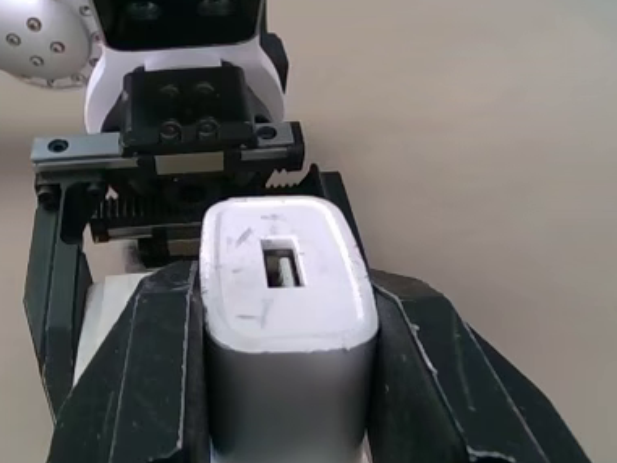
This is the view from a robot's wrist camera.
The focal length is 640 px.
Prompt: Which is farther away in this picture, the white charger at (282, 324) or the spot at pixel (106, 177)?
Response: the spot at pixel (106, 177)

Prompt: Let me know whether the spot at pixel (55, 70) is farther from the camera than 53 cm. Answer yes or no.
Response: no

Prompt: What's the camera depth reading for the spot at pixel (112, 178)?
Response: approx. 17 cm

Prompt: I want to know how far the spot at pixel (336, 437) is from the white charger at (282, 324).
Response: approx. 2 cm

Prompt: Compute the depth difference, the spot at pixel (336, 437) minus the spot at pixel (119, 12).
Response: approx. -6 cm

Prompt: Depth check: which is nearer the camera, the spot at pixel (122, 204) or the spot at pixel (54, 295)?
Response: the spot at pixel (54, 295)

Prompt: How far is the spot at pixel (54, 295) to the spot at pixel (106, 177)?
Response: approx. 4 cm

